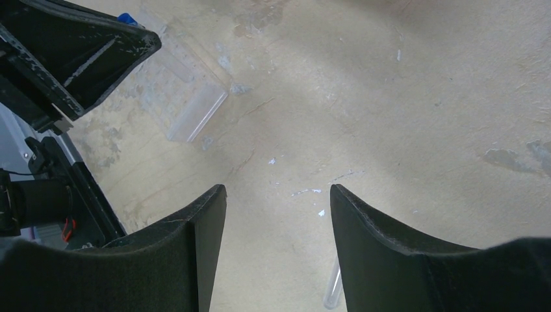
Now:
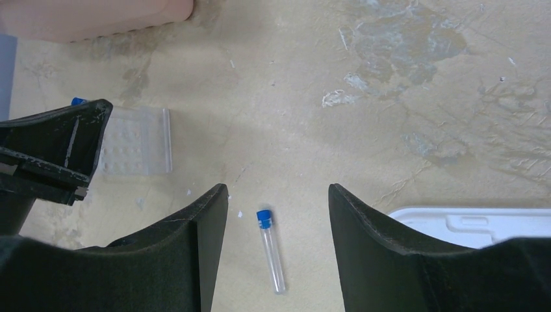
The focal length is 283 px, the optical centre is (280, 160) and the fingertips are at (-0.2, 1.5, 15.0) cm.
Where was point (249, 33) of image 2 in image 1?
[440, 32]
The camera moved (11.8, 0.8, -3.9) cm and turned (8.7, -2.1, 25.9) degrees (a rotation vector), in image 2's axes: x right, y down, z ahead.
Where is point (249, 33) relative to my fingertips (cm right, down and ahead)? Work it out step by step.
Match in image 1: (440, 32)
Lens distortion: small
With the camera's turn undone = (440, 32) rotated by (-8.7, 2.1, -25.9) degrees = (382, 23)
Disparity in x = 382 - 249 = 133 px
Pixels from centre = 382 - 280 = 102 px
Depth = (focal length · move right - pixels from centre · move ahead) / disparity = (283 · 11.8 - 102 · (-3.9)) / 133 = (3339.4 - (-397.8)) / 133 = 3737.2 / 133 = 28.1 cm
Right of the camera = (x - centre x) · depth / focal length = (249 - 280) · 28.1 / 283 = -3.1 cm
Down from the camera = (y - centre y) · depth / focal length = (33 - 160) · 28.1 / 283 = -12.6 cm
Offset = (right, down, depth) - fingertips = (-3.1, -12.6, 28.1) - (-0.2, 1.5, 15.0) = (-2.9, -14.1, 13.1) cm
Between the fingers? no
